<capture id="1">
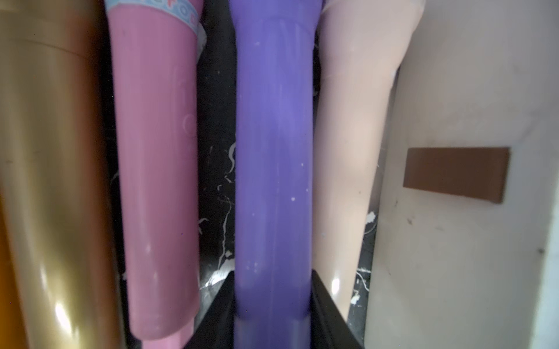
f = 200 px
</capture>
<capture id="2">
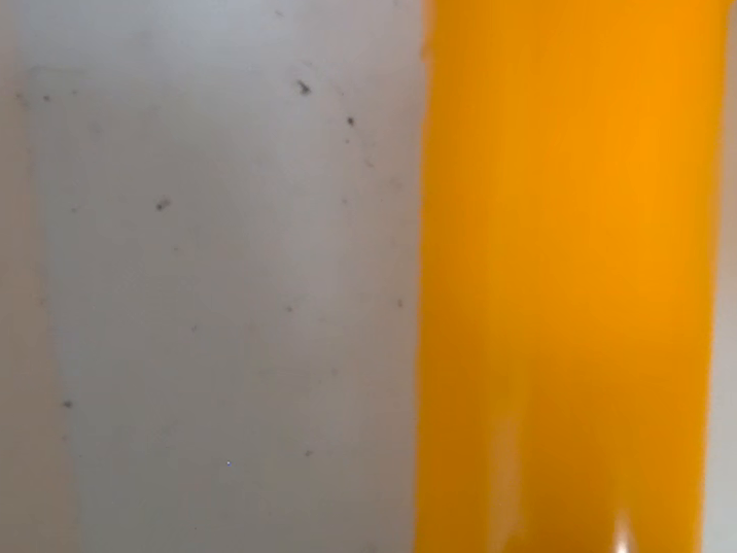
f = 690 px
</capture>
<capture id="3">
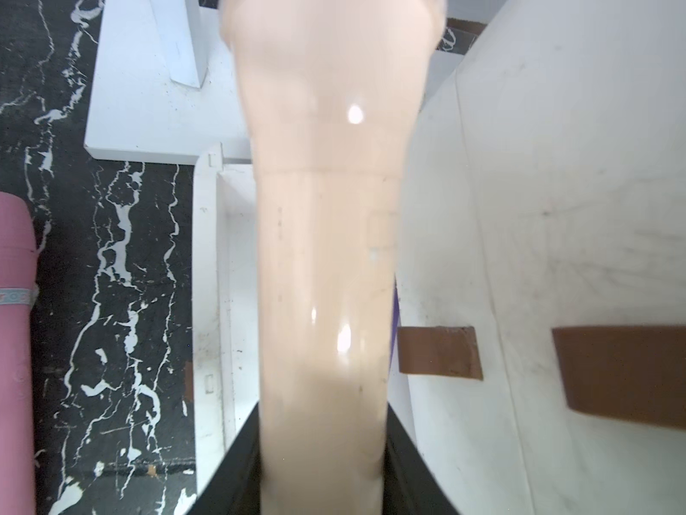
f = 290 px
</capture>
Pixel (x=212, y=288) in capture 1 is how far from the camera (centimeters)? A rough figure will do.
approximately 12 cm
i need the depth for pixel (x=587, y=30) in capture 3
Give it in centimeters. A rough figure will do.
approximately 8 cm
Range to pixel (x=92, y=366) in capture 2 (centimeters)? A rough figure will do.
approximately 12 cm
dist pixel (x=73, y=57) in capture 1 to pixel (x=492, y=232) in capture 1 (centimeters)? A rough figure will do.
approximately 18 cm
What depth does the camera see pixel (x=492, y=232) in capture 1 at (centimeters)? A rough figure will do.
approximately 8 cm
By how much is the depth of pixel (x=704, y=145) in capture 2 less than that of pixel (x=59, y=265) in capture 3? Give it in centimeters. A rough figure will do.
14 cm
